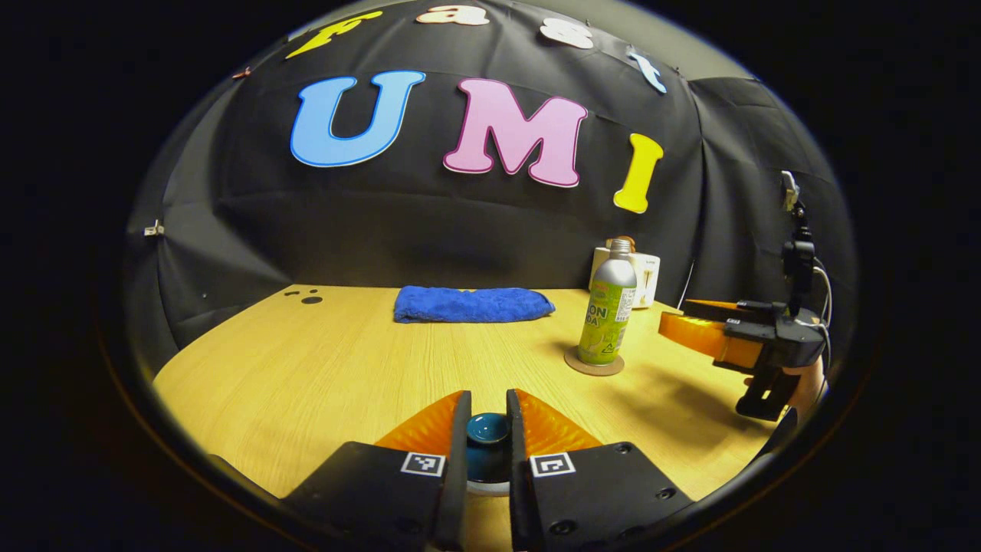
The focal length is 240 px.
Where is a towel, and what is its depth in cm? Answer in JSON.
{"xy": [424, 303], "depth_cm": 50.1}
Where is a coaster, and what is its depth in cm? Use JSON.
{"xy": [598, 370], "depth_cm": 30.6}
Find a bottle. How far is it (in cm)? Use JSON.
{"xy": [615, 278], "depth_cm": 30.0}
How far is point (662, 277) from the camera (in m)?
0.803
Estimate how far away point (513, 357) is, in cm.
34.9
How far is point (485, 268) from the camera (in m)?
0.662
